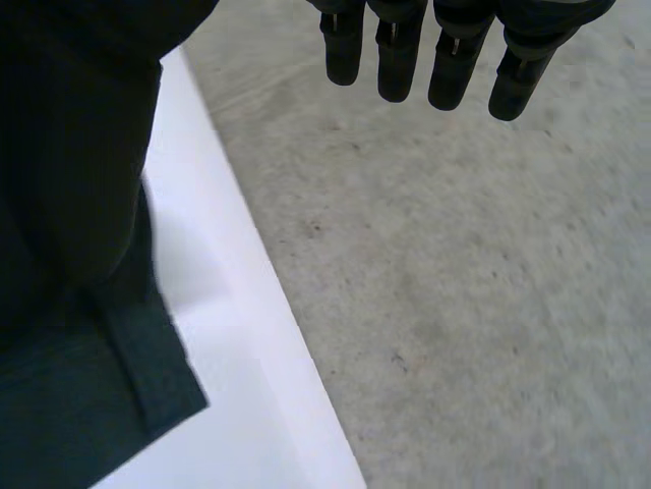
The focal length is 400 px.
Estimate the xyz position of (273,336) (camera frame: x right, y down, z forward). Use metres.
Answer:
(-0.053, 0.103, 0.432)

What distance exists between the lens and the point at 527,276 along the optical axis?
500 millimetres

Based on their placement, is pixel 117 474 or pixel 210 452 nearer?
pixel 117 474

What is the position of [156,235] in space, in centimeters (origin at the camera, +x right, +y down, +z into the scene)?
(-11.9, -0.4, 28.6)

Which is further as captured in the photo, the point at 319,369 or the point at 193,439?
the point at 319,369

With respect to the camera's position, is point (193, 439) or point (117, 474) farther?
point (193, 439)

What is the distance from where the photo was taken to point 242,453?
276mm

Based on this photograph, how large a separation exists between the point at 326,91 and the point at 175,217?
11.91 inches

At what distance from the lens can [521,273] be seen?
50.1 cm

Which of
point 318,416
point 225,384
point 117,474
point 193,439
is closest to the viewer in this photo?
point 117,474

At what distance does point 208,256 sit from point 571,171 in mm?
441

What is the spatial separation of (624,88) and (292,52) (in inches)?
16.36

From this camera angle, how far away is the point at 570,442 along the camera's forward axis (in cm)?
49.6

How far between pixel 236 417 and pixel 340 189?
32.6cm

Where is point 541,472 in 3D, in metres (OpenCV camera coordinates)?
(0.278, 0.292, 0.502)

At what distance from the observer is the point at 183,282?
0.298 m

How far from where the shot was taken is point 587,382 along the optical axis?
0.491 meters

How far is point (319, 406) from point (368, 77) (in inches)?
16.66

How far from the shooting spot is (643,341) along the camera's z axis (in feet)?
1.578

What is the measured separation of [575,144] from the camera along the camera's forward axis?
1.603ft

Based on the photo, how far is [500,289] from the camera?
0.506 meters

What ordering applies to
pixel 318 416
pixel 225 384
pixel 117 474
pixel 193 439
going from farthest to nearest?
pixel 318 416 > pixel 225 384 > pixel 193 439 > pixel 117 474

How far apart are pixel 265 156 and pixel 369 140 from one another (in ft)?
0.467
